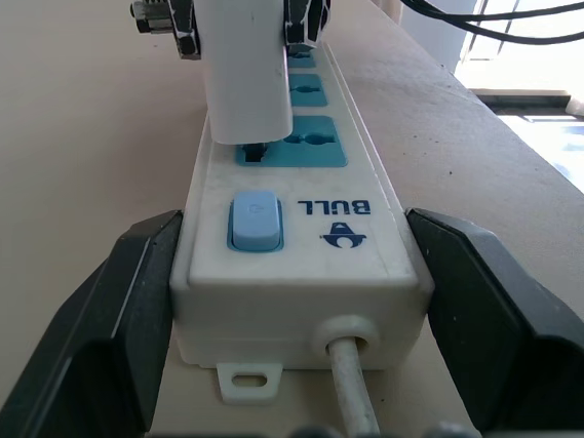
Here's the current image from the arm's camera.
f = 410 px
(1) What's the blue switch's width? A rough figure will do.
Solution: 12 mm.
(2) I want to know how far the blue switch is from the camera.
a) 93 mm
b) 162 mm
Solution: a)
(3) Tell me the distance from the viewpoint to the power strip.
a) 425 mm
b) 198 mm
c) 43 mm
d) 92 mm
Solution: d)
